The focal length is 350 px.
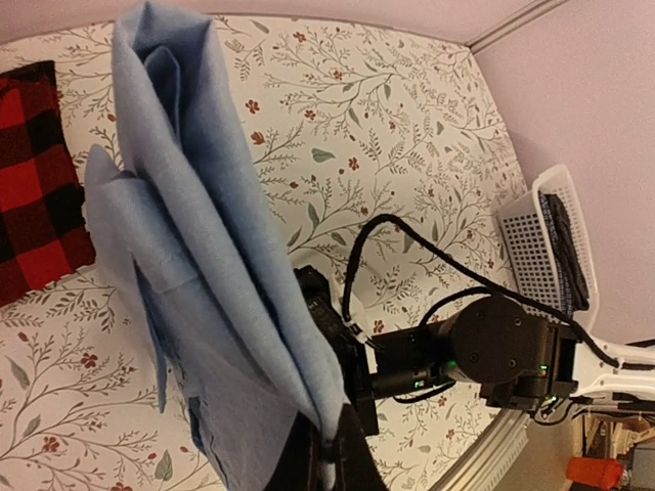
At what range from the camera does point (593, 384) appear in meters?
0.231

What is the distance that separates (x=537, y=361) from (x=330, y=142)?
32.7 cm

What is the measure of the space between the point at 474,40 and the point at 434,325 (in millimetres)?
741

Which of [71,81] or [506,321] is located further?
[71,81]

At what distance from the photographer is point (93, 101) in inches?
10.63

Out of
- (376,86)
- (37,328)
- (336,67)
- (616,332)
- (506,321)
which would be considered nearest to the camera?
(506,321)

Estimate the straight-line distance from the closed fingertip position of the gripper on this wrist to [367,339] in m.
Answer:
0.187

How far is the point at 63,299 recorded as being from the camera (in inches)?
9.27

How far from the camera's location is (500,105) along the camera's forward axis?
73.0 cm

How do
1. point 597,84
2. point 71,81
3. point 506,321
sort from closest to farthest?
point 506,321 → point 71,81 → point 597,84

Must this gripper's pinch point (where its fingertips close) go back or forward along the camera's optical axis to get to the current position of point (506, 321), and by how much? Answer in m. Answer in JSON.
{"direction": "forward", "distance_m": 0.102}

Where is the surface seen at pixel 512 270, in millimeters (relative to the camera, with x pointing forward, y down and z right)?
(595, 57, 356)

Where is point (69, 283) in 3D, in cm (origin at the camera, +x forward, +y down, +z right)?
(24.0, 3.7, -21.6)

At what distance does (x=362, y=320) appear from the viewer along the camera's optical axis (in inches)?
15.39

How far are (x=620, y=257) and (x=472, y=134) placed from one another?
0.462m

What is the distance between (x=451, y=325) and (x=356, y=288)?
0.197 metres

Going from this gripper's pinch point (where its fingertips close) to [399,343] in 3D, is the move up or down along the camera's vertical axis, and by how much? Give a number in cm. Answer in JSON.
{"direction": "down", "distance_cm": 3.0}

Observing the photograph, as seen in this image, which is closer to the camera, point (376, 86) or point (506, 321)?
point (506, 321)

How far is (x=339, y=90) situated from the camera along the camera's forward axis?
43.6 centimetres

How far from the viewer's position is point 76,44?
10.29 inches

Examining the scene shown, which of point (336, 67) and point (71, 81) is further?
point (336, 67)

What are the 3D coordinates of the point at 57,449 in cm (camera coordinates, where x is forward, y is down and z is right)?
(20.2, 18.0, -23.0)

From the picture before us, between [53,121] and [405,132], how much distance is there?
0.446 meters

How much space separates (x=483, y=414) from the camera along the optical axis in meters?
0.492

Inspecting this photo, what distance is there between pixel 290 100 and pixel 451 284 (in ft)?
1.113

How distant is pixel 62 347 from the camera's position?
0.227 metres

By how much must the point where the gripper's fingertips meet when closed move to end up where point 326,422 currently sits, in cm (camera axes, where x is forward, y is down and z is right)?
(-1.9, -0.9, 0.0)
